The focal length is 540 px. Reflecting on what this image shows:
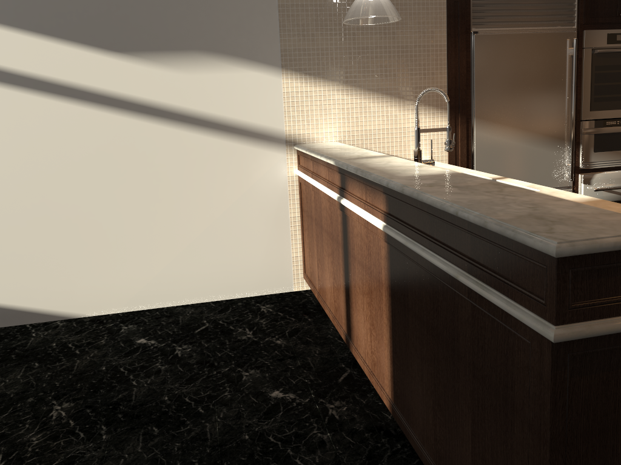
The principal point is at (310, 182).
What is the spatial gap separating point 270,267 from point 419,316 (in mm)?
2165

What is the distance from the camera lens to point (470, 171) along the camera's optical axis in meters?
3.39

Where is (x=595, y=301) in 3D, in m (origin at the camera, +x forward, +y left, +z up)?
(1.14, -0.61, -0.26)

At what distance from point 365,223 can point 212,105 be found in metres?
1.75

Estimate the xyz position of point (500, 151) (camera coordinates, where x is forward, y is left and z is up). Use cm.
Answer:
(418, -148, 24)

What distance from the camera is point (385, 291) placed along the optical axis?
2.20 m

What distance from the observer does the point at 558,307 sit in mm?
1119

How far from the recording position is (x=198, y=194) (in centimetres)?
374

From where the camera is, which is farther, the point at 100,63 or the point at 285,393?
the point at 100,63

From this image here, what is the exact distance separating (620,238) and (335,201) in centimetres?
182

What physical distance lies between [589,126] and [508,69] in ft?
2.81

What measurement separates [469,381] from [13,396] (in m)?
2.32

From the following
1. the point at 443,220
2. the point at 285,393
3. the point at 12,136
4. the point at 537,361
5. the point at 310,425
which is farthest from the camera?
the point at 12,136

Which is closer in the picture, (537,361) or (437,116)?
(537,361)

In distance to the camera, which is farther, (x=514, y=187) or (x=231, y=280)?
(x=231, y=280)

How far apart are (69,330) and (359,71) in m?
2.63

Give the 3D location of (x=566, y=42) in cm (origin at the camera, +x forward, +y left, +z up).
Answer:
(418, -199, 109)

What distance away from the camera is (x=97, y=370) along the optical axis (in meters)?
2.92

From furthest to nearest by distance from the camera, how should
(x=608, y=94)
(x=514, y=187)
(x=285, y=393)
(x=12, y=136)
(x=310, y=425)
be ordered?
(x=608, y=94) → (x=12, y=136) → (x=285, y=393) → (x=310, y=425) → (x=514, y=187)

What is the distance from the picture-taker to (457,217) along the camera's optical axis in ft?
4.96

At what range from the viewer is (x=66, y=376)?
2.87 m

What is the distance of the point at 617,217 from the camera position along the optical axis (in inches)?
49.9

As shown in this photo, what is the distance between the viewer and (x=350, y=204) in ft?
8.33
